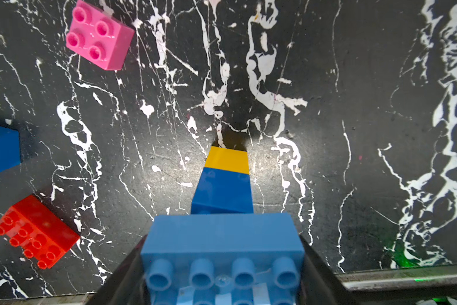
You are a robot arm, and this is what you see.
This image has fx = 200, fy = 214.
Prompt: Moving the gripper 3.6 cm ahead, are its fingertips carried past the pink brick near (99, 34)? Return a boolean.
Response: false

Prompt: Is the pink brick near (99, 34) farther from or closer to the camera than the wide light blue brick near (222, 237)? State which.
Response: farther

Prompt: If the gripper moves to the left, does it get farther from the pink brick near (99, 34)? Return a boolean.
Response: false

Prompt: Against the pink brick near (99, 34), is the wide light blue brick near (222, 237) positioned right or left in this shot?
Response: right

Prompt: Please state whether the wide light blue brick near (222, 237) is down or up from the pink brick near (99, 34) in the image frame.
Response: down

